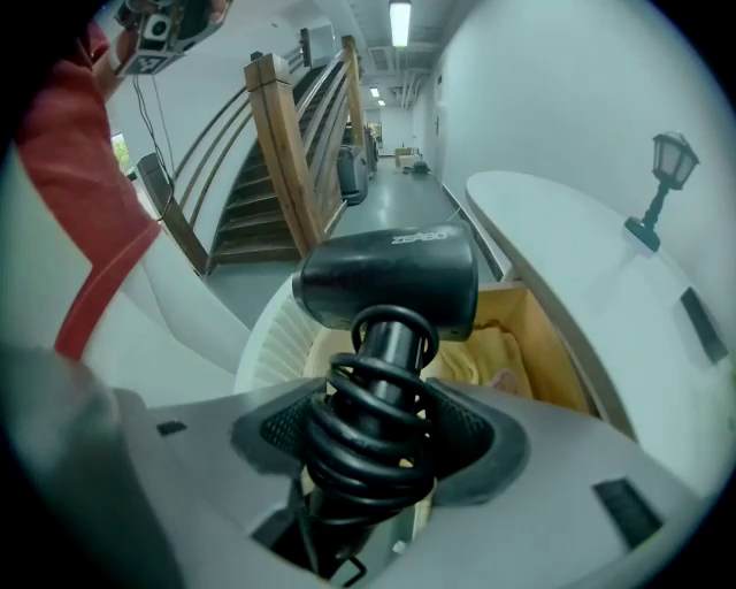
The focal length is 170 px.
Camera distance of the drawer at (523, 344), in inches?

Looks like 8.9 inches.

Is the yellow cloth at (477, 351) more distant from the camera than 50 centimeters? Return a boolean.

False

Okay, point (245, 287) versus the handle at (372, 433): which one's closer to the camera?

The handle at (372, 433) is nearer.

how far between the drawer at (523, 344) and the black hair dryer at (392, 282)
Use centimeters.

roughly 28.5 centimeters

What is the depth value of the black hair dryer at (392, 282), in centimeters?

10.3 centimeters, roughly.

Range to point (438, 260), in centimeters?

Depth: 9.8 centimeters.

